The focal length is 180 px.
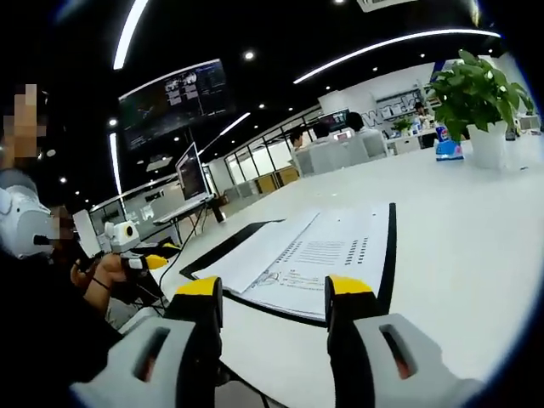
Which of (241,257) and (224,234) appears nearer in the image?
(241,257)

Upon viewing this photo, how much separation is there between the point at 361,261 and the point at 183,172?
0.92m

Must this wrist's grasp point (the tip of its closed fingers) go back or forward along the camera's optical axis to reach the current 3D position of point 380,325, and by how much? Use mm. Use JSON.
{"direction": "back", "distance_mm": 79}

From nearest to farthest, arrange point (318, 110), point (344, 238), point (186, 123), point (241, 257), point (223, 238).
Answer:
point (344, 238) < point (241, 257) < point (223, 238) < point (186, 123) < point (318, 110)

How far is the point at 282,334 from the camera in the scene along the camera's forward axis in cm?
15.3

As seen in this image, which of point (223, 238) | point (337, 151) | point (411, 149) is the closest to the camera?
point (223, 238)

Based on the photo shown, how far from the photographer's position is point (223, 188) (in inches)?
214.77

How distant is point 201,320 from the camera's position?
0.06 meters

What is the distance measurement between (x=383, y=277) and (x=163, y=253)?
42.2 cm

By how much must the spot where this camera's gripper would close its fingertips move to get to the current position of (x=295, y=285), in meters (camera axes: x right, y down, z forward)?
(0.020, 0.061, 0.100)

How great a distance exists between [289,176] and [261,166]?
963mm

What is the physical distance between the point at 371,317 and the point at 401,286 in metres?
0.14

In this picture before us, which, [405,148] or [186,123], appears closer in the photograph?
[186,123]

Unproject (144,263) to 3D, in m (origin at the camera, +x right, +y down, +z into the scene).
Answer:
(-0.268, 0.129, 0.285)

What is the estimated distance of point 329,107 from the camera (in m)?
4.62

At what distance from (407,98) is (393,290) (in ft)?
17.59

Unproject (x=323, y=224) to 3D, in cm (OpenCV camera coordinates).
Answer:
(11.3, 5.3, 38.9)

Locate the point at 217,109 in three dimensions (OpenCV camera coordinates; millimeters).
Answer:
(-280, -462, 782)

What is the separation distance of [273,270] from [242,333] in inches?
5.13

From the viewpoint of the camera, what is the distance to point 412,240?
0.655 ft

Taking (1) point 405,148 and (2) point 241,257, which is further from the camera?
(1) point 405,148

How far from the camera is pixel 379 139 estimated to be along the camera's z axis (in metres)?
1.82

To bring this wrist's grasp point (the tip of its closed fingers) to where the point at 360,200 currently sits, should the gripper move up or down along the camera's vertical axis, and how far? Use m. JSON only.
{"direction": "up", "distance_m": 0.058}

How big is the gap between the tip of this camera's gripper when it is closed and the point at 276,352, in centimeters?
9.5

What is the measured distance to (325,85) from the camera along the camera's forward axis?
4.12 metres

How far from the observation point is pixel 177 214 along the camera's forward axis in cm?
62.2

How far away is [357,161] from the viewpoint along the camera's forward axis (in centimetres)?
128.3
